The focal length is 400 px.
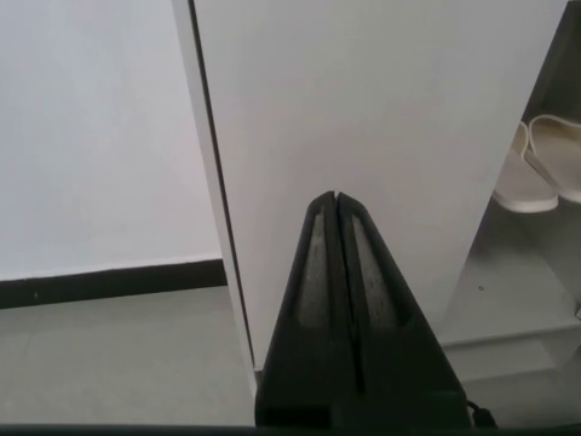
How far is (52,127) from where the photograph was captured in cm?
58.6

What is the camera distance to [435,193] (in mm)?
349

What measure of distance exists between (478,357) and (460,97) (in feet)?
1.802

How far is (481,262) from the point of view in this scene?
2.185 ft

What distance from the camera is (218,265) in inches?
30.78

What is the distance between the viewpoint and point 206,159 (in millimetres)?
287

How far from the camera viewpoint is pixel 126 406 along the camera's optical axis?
66.2 centimetres

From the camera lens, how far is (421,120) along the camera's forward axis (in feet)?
0.981

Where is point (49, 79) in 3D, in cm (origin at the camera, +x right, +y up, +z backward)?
(-32.5, 18.7, -54.4)

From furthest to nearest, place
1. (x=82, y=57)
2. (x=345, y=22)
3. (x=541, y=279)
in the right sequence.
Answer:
(x=541, y=279)
(x=82, y=57)
(x=345, y=22)

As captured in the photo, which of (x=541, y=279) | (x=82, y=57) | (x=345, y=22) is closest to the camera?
(x=345, y=22)

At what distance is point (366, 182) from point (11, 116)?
1.735 ft

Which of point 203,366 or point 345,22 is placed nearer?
point 345,22

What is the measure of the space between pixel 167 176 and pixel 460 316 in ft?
1.691

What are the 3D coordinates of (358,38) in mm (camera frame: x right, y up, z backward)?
(45, 116, -254)

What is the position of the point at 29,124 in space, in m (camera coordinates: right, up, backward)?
(-0.373, 0.135, -0.579)

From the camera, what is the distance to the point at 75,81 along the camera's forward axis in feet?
1.800

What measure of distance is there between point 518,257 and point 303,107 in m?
0.572

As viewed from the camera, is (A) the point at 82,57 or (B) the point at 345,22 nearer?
(B) the point at 345,22

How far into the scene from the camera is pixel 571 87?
584 mm

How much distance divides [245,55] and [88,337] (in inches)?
27.29

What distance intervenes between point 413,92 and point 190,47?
155 mm
